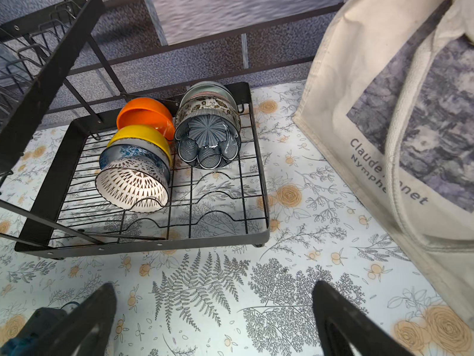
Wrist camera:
**Question:** Tell me the name of whichever is farther from the gripper's fingertips, the orange bowl at pixel (x=145, y=115) or the blue-and-white floral bowl at pixel (x=128, y=153).
**Answer:** The orange bowl

**Question:** Versus the dark blue-grey bowl at pixel (x=207, y=141), is the blue-and-white floral bowl at pixel (x=128, y=153) further right or further left in the image?
**Answer:** Left

**Question:** Is the claw right of the white lattice bowl at pixel (x=131, y=188)?
**Answer:** Yes

**Question:** To withdraw sideways from the yellow bowl at pixel (x=141, y=135), should the gripper move to the left or to the right?
**Answer:** Right

**Question:** If the robot picked up the orange bowl at pixel (x=145, y=115) and carried it over to the white lattice bowl at pixel (x=131, y=188), would it move up or down in the image?
**Answer:** Down

